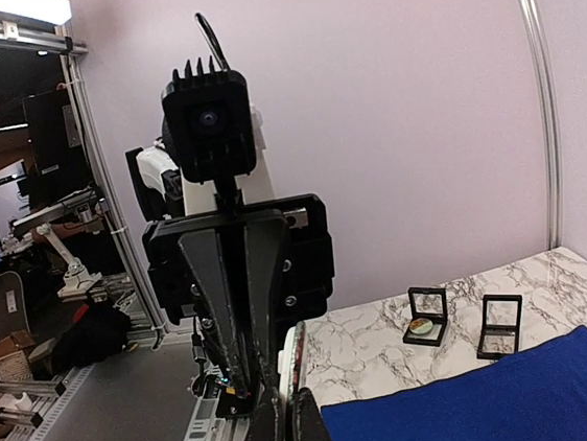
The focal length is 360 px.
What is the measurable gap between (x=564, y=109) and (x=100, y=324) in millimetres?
1186

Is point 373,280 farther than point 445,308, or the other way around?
point 373,280

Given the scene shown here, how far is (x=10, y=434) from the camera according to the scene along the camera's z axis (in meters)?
0.506

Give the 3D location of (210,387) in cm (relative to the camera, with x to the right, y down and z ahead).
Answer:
(-15.6, 31.7, 61.5)

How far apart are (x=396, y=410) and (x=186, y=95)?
0.492m

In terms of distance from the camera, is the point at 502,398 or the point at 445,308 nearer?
the point at 502,398

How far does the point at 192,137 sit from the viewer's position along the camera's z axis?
0.147 metres

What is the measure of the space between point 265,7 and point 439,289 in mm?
625

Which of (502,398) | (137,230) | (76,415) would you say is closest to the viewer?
(502,398)

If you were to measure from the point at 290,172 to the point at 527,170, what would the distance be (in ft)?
1.810

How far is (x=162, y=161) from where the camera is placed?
39.4cm

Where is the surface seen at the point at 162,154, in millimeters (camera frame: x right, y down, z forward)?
(-164, -83, 421)

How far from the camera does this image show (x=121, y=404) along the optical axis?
59.5 centimetres

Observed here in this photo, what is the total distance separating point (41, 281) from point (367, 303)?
367.5cm

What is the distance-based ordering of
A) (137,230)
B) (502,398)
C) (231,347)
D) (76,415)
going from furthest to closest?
(137,230)
(76,415)
(502,398)
(231,347)

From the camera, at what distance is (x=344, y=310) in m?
0.746

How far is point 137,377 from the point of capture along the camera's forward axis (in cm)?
67.7

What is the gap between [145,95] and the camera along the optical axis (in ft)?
2.217

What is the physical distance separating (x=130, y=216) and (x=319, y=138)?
45.8 centimetres

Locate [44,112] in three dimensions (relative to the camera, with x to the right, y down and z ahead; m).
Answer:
(-0.622, -0.271, 0.712)

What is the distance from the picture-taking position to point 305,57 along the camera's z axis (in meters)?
0.651

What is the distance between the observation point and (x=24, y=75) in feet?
9.970
